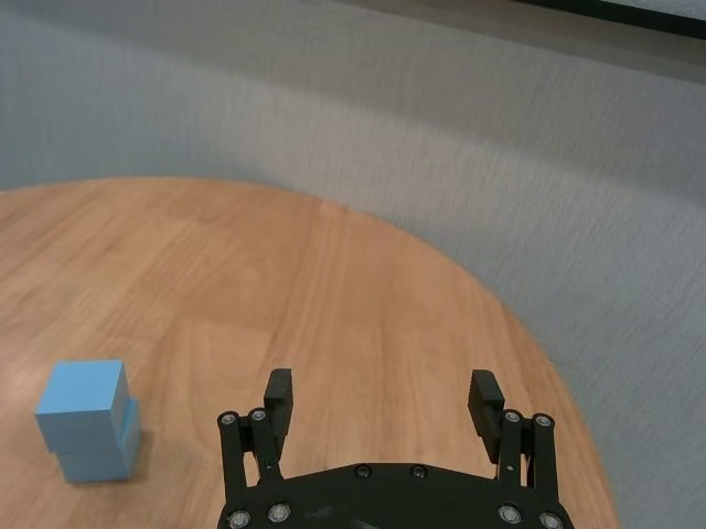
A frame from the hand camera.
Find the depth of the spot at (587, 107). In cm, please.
39.1cm
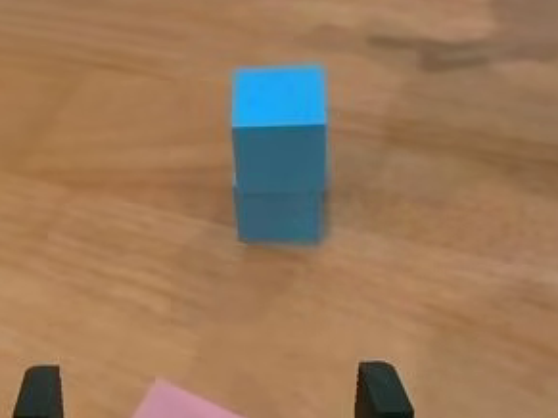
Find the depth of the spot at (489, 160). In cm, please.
30.6cm
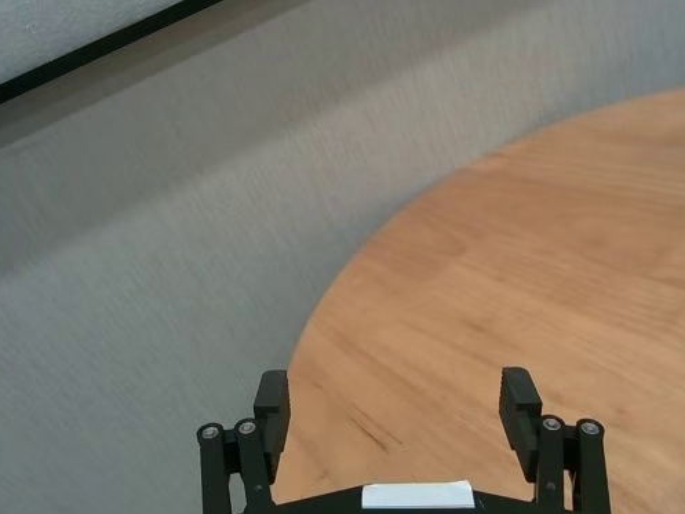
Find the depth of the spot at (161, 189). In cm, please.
47.2cm
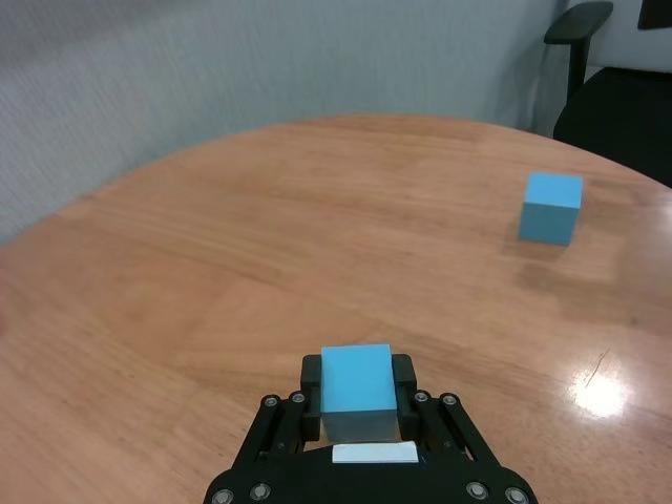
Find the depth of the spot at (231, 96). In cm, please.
48.5cm
